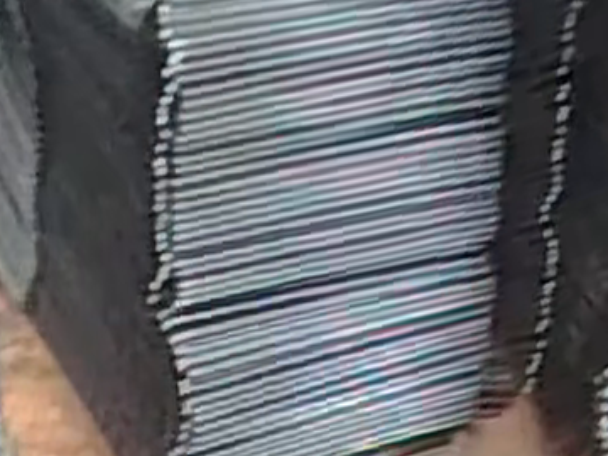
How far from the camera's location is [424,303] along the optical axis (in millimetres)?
721

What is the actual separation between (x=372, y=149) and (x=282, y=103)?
0.055 meters

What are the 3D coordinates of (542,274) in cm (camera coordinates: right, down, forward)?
(13.0, 2.5, 72.8)

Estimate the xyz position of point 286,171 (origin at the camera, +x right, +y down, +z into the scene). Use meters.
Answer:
(-0.008, -0.027, 0.638)

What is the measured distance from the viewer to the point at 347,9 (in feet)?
2.084

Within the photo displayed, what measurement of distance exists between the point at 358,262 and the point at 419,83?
0.320ft

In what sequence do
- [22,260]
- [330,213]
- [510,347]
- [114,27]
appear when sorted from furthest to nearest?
[22,260] → [510,347] → [330,213] → [114,27]

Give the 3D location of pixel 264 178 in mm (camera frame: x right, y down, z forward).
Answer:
(-19, -23, 631)

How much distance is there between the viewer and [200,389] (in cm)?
66.7

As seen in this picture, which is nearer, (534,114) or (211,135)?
(211,135)

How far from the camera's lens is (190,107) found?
0.603 metres

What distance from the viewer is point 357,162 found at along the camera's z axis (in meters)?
0.659

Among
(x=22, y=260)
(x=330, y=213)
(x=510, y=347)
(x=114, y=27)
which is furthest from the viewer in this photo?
(x=22, y=260)

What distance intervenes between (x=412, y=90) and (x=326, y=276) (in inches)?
4.08

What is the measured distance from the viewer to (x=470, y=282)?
28.68 inches

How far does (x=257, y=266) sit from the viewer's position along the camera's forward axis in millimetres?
659

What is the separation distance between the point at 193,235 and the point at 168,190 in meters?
0.034

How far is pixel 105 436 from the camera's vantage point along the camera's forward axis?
30.14 inches

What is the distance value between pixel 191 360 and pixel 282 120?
0.412 feet

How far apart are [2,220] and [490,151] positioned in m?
0.313

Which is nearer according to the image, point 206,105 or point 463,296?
point 206,105

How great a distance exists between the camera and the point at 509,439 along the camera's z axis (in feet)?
2.589
